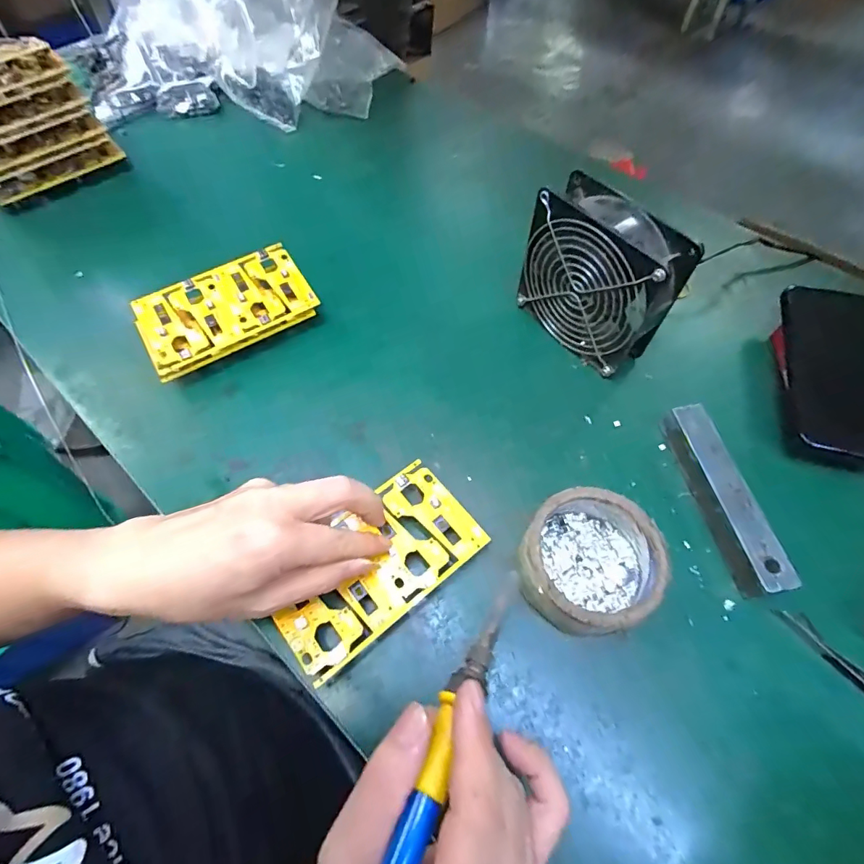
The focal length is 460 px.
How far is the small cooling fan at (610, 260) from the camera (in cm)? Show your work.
Opposite edges: (537, 192), (683, 289)
True span ≈ 14.4 cm
Span in the image = √((683 − 537)² + (289 − 192)²) = 175 px
Distance from the camera = focal length × true span ÷ span in the image = 460 × 14.4 ÷ 175 = 37.9 cm
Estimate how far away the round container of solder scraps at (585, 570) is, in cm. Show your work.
Opposite edges: (517, 563), (670, 563)
True span ≈ 10.0 cm
Span in the image = 670 − 517 = 153 px
Distance from the camera = focal length × true span ÷ span in the image = 460 × 10.0 ÷ 153 = 30.1 cm
